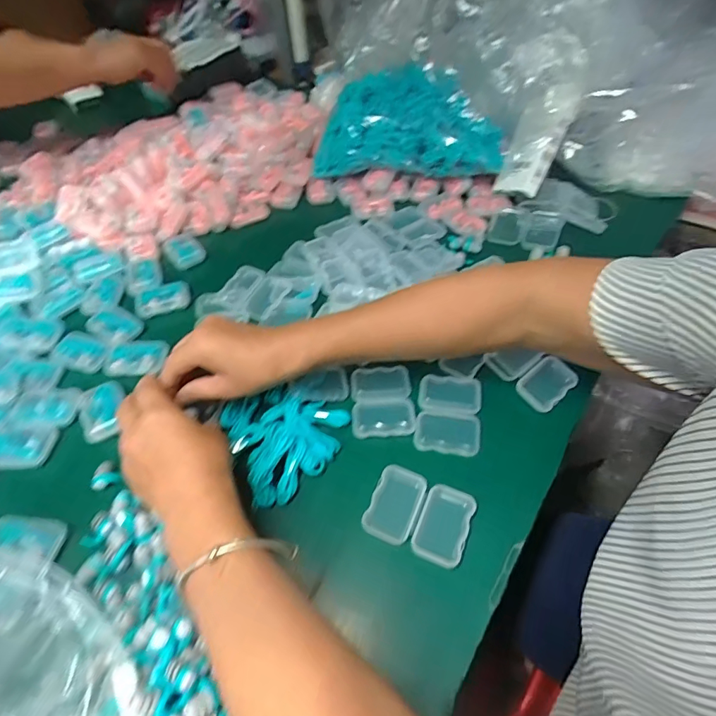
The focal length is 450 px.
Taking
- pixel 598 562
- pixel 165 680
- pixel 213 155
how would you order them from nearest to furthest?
pixel 165 680 < pixel 598 562 < pixel 213 155

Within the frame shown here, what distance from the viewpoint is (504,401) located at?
40.8cm

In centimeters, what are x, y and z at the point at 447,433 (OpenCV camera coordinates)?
(7.8, 6.5, 38.5)

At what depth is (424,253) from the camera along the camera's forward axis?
0.536 m

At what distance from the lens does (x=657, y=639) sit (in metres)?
0.247

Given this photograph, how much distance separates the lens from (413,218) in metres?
0.589

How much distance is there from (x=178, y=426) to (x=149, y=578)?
10.2 centimetres

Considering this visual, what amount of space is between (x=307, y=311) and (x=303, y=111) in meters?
0.515

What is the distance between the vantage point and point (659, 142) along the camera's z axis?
1.774ft

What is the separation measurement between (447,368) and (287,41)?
34.24 inches

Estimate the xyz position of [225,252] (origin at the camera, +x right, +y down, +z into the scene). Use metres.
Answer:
(-0.183, -0.145, 0.616)

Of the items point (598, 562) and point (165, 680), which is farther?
point (598, 562)

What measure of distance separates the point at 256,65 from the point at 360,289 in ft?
2.656

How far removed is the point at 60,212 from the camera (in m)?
0.590

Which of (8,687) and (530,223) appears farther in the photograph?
(530,223)

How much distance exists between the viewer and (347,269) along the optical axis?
0.518 metres

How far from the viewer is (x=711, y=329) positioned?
0.237 meters

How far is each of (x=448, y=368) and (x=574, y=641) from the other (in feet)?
1.097

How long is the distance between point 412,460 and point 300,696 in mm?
208

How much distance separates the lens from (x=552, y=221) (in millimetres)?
559

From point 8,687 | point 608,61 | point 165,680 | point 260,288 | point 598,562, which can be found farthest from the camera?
point 608,61

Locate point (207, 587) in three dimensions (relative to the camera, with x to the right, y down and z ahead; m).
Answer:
(-0.082, 0.125, 0.247)

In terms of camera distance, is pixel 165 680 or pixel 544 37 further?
pixel 544 37
